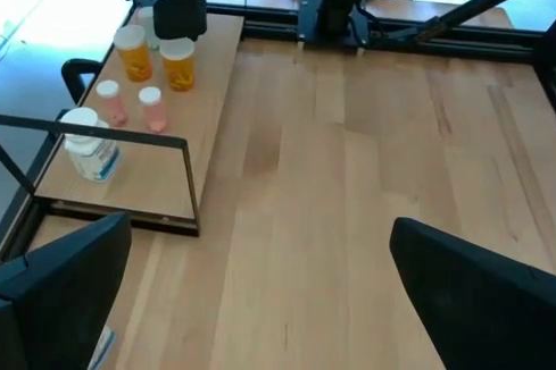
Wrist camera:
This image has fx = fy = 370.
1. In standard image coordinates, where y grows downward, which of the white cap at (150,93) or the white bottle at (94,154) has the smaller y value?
The white cap
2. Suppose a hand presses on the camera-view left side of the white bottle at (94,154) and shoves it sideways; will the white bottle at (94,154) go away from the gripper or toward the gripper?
Toward the gripper
